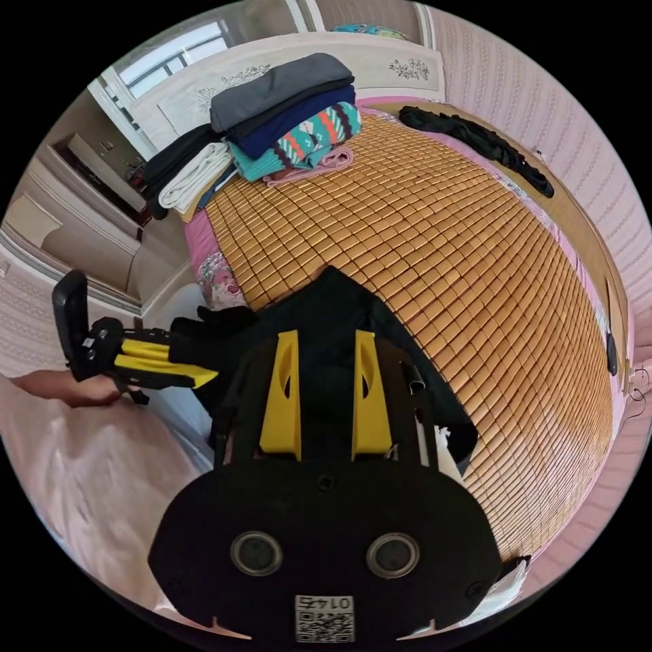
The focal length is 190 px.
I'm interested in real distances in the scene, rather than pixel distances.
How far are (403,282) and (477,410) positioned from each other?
22.7cm

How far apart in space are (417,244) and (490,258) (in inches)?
6.08

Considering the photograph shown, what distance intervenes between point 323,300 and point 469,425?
0.930ft

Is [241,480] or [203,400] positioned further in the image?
[203,400]

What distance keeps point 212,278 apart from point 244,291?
11.5 centimetres

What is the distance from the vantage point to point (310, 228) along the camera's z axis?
32.2cm

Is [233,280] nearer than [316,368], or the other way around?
[316,368]

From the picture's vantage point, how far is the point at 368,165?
344 millimetres

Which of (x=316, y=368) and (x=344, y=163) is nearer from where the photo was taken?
(x=316, y=368)

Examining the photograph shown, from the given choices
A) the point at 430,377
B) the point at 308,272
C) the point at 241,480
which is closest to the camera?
the point at 241,480

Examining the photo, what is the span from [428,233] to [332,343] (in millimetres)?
258

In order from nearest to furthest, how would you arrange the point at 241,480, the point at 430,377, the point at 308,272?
the point at 241,480 → the point at 430,377 → the point at 308,272

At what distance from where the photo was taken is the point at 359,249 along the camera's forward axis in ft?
0.96

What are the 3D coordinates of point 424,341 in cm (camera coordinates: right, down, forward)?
(13.9, 1.5, 25.1)

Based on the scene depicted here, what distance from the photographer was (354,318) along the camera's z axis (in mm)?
267

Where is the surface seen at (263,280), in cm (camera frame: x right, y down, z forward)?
(-11.1, -9.0, 31.8)

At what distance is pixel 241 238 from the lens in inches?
13.76

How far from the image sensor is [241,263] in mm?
337

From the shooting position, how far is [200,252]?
38.6 centimetres

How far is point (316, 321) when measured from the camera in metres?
0.27

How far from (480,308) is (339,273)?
0.24m

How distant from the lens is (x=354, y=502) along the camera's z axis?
38 mm

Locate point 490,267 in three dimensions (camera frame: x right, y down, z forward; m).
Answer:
(0.303, -0.118, 0.261)
